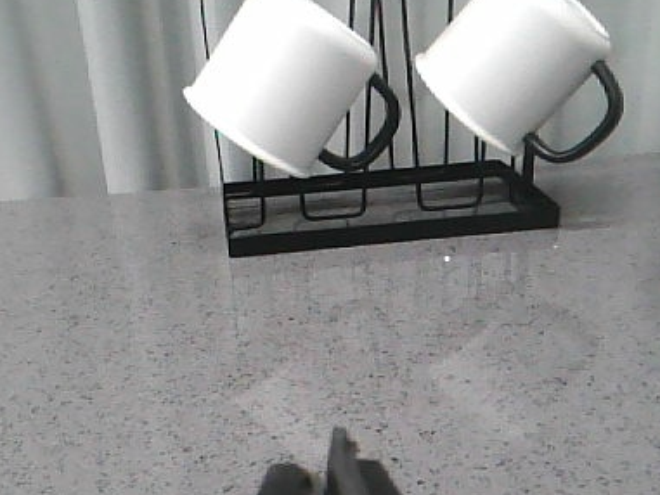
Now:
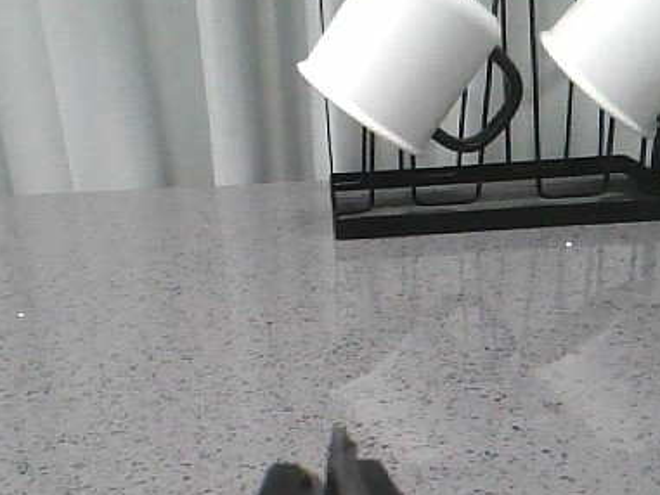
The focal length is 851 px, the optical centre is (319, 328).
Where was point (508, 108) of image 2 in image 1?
[389, 126]
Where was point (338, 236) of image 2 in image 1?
[232, 253]
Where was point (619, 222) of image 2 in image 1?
[493, 232]
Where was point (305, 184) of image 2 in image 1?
[198, 191]
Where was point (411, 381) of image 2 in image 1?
[301, 414]
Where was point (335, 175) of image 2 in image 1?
[226, 185]
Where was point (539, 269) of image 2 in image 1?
[421, 285]
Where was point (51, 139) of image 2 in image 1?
out of view
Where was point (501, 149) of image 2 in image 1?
[386, 157]
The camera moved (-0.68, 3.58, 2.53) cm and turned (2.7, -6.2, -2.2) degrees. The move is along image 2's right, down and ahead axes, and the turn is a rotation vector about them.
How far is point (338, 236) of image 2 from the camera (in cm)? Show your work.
Same point in image 1: (232, 253)
Lens distortion: small
With the camera's turn undone = (232, 253) rotated by (-2.7, 6.2, 2.2) degrees = (327, 292)
Disparity in y = 292 - 236 = 56 px
Pixels from centre = 292 - 328 = -36 px
Depth = (focal length * move down - pixels from centre * move ahead) / disparity = (851 * 3.58 - (-36) * 2.53) / 56 = (3046.58 - (-91.08)) / 56 = 3137.66 / 56 = 56.0 cm
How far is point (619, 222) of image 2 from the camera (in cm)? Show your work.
Same point in image 1: (493, 232)
Lens distortion: small
With the camera's turn undone = (493, 232) rotated by (-2.7, 6.2, 2.2) degrees = (593, 279)
Disparity in y = 279 - 222 = 57 px
Pixels from centre = 279 - 328 = -49 px
Depth = (focal length * move down - pixels from centre * move ahead) / disparity = (851 * 3.58 - (-49) * 2.53) / 57 = (3046.58 - (-123.97)) / 57 = 3170.55 / 57 = 55.6 cm
